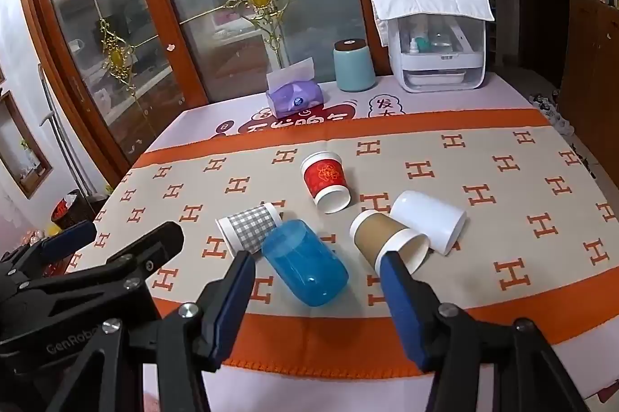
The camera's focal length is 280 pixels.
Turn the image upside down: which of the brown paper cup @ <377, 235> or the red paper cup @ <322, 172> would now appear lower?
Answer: the red paper cup
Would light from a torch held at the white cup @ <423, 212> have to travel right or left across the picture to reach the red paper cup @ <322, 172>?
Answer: left
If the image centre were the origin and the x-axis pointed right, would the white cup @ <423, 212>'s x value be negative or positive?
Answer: positive
